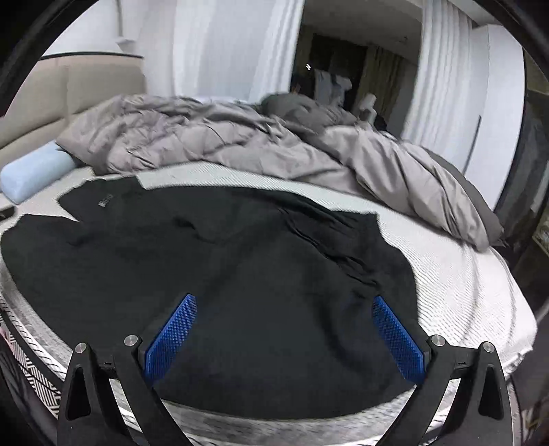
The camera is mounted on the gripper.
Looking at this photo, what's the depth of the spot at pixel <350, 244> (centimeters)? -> About 36.4 cm.
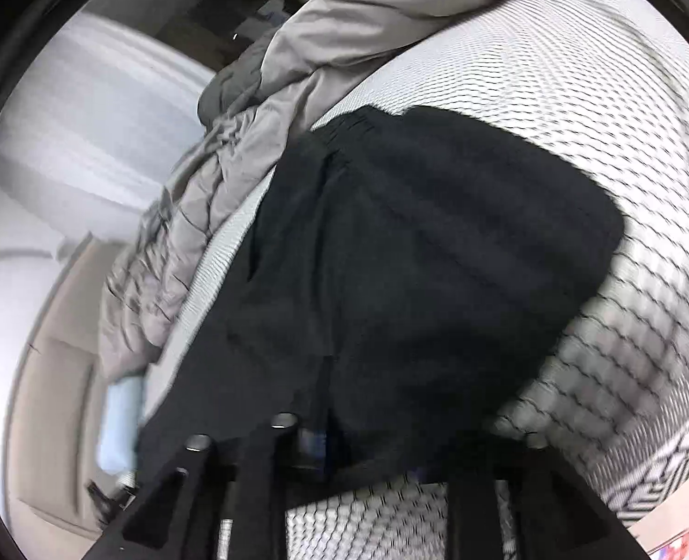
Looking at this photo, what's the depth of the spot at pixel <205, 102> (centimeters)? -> About 72.3 cm.
